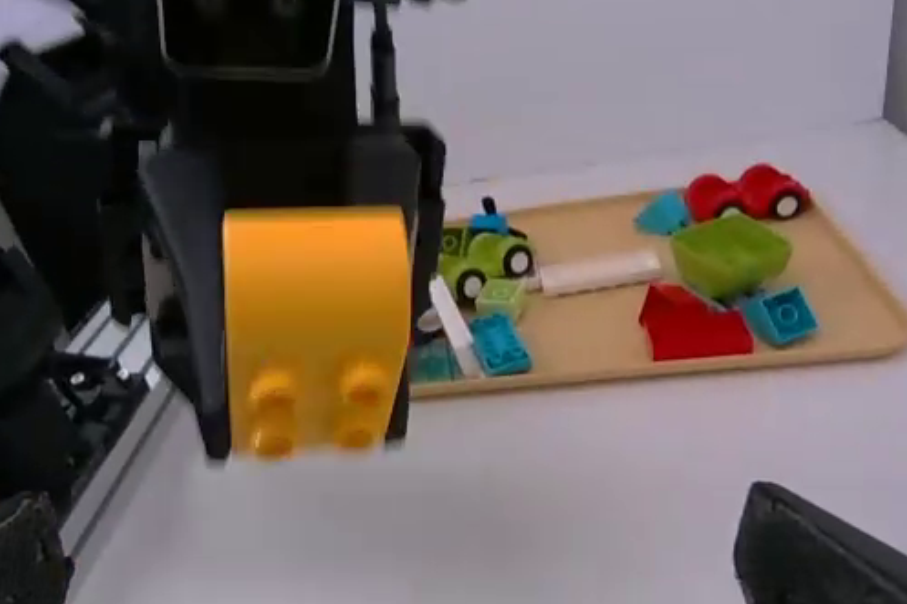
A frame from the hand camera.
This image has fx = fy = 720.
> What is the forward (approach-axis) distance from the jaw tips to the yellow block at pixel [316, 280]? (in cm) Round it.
4 cm.
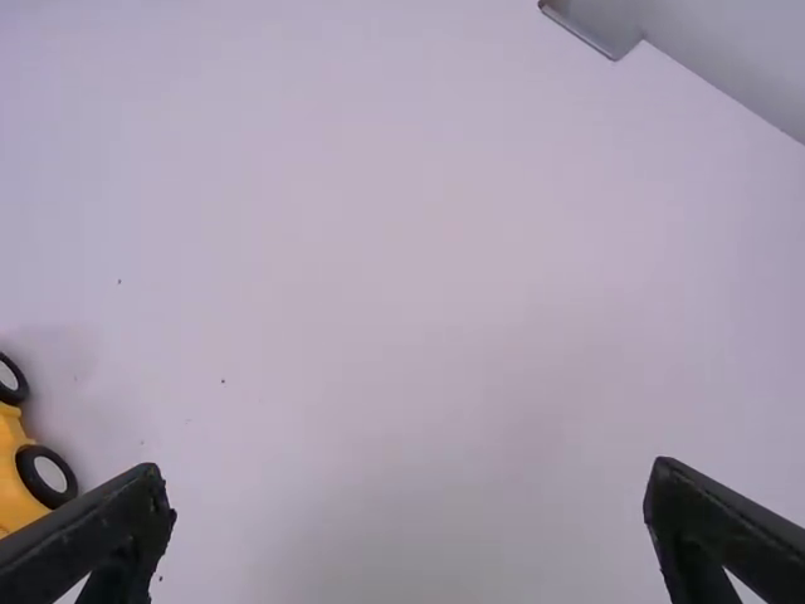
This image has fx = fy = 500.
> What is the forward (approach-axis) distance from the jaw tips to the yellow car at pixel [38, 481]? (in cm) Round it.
6 cm.
